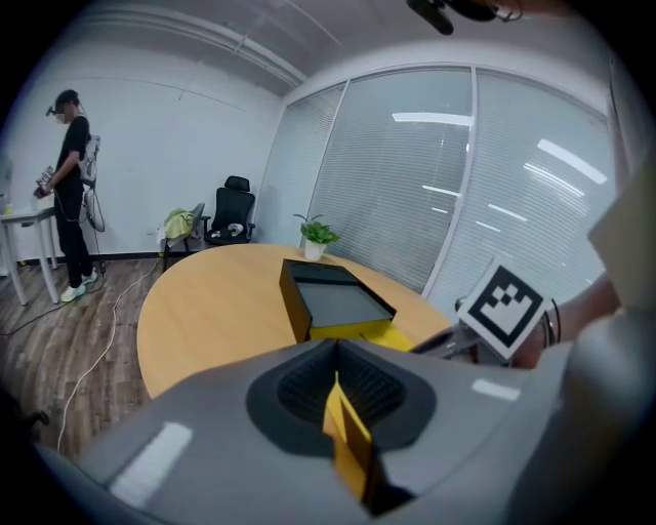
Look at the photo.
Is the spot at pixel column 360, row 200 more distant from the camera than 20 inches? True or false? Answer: true
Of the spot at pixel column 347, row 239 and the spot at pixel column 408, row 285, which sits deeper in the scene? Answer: the spot at pixel column 347, row 239
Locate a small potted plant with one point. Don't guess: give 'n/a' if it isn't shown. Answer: column 316, row 235
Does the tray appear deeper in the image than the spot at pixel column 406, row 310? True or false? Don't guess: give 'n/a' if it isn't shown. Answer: false
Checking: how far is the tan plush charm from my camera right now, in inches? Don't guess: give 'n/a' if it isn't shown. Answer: n/a
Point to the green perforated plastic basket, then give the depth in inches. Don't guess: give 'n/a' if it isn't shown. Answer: n/a
